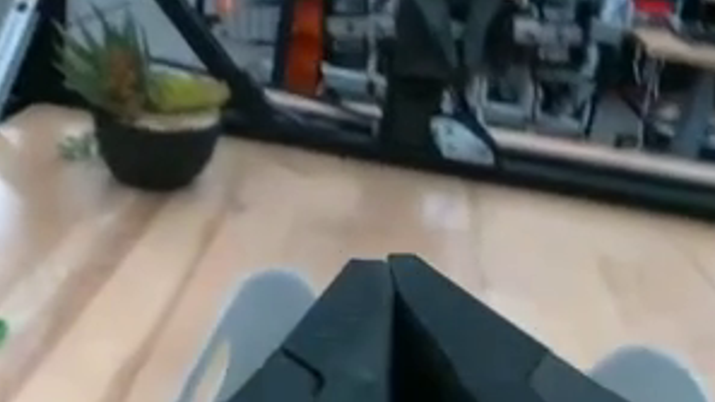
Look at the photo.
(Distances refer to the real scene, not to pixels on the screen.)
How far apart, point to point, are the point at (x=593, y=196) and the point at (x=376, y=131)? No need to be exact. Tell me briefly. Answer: ~21 centimetres
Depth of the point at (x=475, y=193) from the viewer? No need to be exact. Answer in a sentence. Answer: That's 70 centimetres.
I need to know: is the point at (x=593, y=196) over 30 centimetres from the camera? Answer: yes
